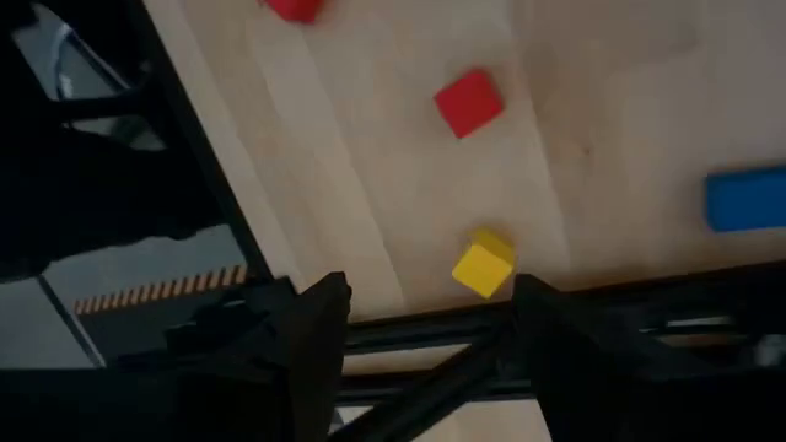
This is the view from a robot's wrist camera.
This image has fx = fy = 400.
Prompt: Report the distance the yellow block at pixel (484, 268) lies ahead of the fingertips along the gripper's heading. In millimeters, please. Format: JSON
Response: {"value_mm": 134}

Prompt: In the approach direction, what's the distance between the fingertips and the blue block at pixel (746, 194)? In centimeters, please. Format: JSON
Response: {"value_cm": 10.7}

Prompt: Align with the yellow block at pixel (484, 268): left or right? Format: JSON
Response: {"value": "right"}

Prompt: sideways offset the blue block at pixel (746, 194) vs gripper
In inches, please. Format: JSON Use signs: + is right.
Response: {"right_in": 6.9}

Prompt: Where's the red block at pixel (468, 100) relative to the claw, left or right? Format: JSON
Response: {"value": "right"}

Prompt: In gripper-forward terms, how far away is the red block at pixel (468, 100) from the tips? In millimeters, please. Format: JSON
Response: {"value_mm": 137}

